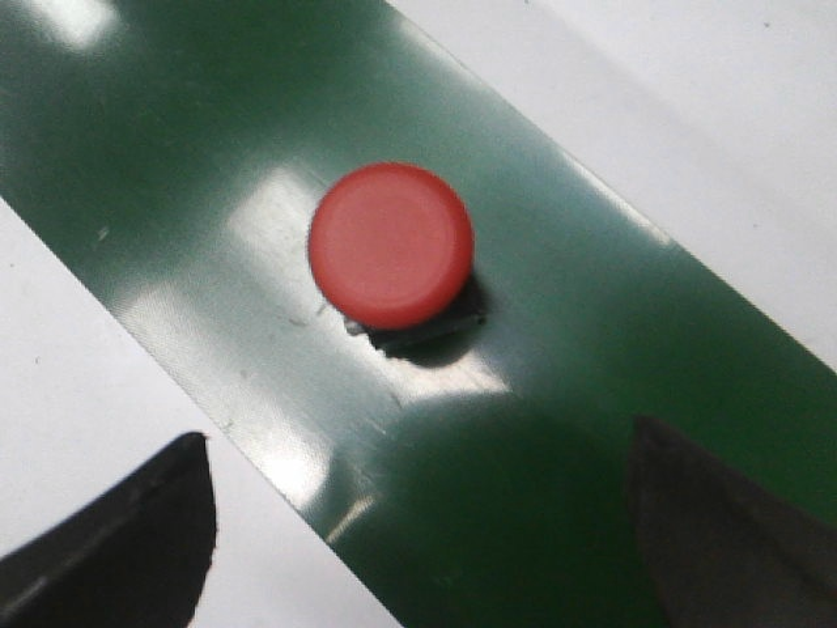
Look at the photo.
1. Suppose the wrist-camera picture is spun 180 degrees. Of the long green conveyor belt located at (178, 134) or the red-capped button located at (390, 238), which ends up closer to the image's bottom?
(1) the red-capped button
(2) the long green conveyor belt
(2) the long green conveyor belt
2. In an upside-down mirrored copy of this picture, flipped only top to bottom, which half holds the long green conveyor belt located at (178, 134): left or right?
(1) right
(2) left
(2) left
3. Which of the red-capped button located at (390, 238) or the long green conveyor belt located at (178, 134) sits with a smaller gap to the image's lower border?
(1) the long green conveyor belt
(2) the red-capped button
(2) the red-capped button
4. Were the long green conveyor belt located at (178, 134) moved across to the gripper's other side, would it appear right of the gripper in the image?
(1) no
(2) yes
(2) yes
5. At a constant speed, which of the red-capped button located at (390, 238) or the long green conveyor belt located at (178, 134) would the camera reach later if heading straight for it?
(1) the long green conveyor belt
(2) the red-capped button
(1) the long green conveyor belt
